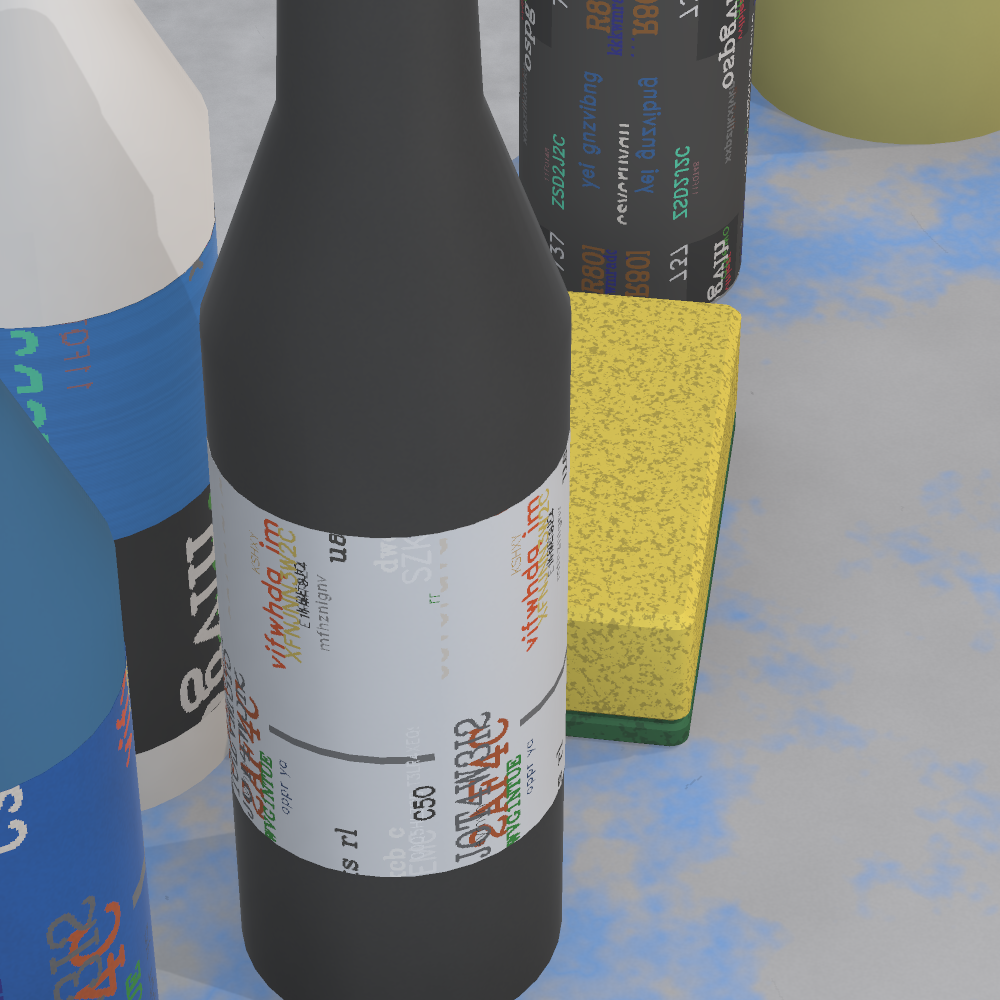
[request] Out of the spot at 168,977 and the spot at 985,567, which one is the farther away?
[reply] spot at 985,567
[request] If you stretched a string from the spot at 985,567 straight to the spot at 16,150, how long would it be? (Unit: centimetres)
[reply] 24.7
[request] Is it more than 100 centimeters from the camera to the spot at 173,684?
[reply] No
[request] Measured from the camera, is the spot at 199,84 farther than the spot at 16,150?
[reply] Yes
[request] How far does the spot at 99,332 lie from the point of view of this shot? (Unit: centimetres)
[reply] 55.8
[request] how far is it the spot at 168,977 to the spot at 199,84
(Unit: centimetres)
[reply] 172.7
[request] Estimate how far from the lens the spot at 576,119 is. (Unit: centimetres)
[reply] 72.1
